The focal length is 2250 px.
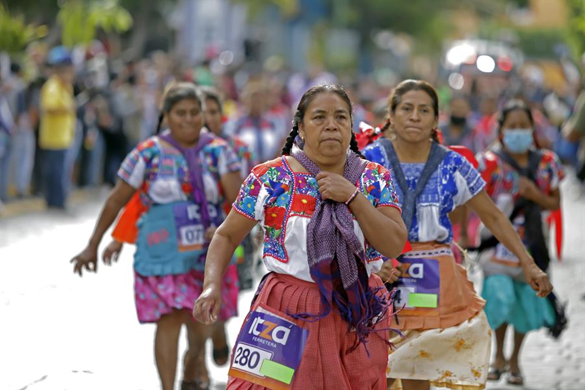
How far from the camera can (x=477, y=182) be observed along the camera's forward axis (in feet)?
38.3

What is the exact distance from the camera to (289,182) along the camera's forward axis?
29.9ft

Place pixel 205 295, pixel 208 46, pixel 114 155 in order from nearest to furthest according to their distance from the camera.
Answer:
1. pixel 205 295
2. pixel 114 155
3. pixel 208 46

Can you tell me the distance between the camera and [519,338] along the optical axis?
15.8 m

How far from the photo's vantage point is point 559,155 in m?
48.8

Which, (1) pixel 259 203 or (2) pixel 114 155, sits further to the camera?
(2) pixel 114 155

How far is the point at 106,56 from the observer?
43.3m

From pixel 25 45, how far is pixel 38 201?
4022mm

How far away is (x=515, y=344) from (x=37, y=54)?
72.6 feet

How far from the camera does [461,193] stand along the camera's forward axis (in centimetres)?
1167

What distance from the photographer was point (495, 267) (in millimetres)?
15906

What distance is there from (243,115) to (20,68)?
5525 mm

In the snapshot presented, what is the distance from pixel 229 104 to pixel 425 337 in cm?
2966

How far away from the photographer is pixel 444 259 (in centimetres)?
1178

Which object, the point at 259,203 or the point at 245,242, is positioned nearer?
the point at 259,203

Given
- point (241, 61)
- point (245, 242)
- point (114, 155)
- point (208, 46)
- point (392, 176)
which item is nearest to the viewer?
point (392, 176)

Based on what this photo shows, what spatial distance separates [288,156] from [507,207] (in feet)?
21.2

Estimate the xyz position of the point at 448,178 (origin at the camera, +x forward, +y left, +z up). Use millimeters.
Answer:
(11648, -807, 86)

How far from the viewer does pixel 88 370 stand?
14484mm

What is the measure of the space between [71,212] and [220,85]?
50.2ft

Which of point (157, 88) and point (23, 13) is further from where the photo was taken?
point (23, 13)

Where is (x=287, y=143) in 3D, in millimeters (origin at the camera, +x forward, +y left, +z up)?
(9695, 21, 223)

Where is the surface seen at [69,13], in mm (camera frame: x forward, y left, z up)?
(45281, 4497, 3659)
